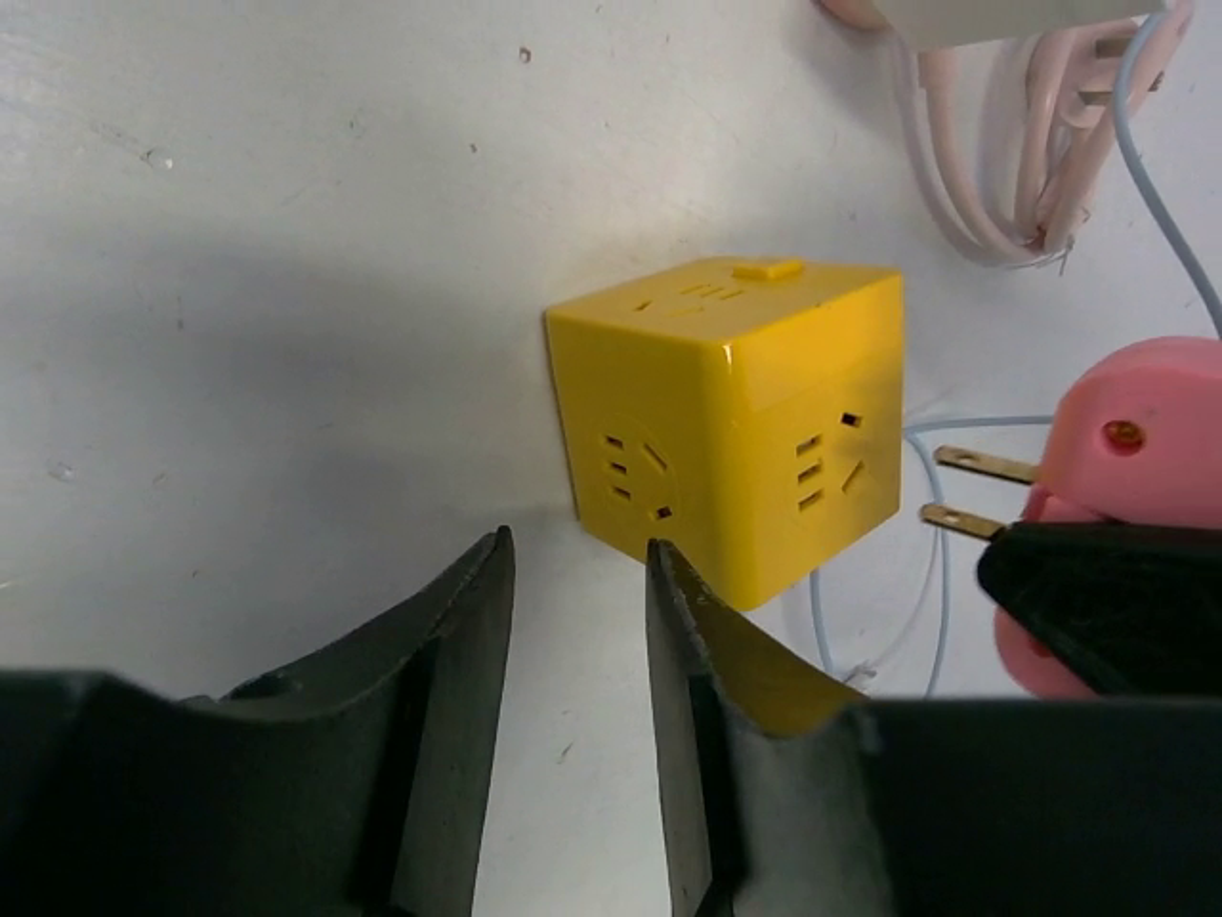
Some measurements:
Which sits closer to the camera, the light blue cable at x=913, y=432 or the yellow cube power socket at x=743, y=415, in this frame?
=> yellow cube power socket
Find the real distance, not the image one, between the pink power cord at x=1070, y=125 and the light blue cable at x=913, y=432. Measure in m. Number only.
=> 0.127
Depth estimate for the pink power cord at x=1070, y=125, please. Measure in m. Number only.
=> 0.276
